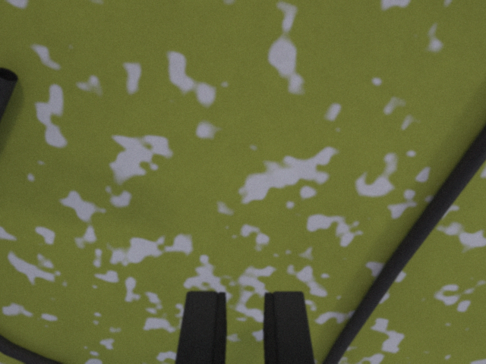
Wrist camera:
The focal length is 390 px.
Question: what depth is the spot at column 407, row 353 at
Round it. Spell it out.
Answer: Thirteen centimetres

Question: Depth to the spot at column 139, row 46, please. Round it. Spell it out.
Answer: Eight centimetres

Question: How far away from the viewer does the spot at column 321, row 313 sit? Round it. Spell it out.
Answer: Twelve centimetres

